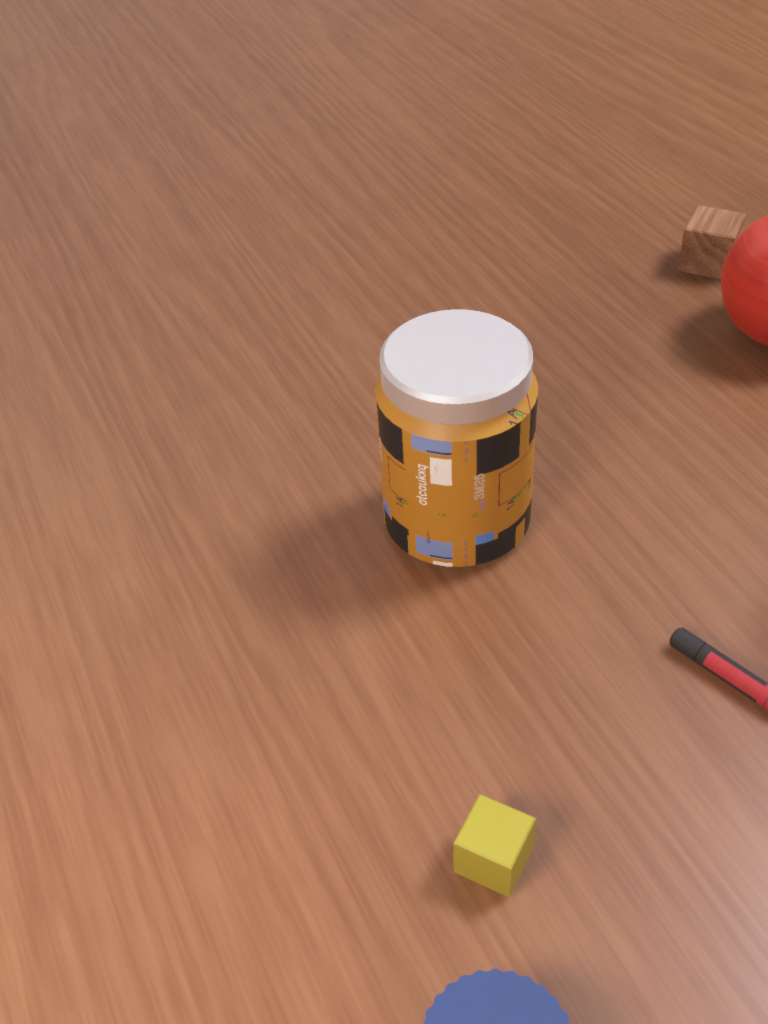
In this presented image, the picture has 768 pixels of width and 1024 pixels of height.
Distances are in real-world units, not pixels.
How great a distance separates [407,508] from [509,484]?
0.157ft

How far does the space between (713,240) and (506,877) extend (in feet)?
1.41

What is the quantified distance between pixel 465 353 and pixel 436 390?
0.091 feet

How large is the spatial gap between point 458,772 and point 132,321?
37.4 cm

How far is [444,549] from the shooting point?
0.52 m

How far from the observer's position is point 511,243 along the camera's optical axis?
0.74 metres

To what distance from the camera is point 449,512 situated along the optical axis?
0.51 metres

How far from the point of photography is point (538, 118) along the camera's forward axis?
859 mm

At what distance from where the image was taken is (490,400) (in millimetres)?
466

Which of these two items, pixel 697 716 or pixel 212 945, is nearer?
pixel 212 945

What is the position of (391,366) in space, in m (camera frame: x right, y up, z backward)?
(0.003, 0.062, -0.481)

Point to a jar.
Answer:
(456, 436)

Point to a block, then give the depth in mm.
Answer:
(494, 845), 409 mm

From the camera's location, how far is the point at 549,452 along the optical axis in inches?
23.29

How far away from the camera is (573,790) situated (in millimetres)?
450

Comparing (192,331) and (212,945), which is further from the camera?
(192,331)

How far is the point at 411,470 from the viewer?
496 millimetres

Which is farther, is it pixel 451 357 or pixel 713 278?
pixel 713 278

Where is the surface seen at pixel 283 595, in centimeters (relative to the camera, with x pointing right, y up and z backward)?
(-4.7, -3.9, -53.0)
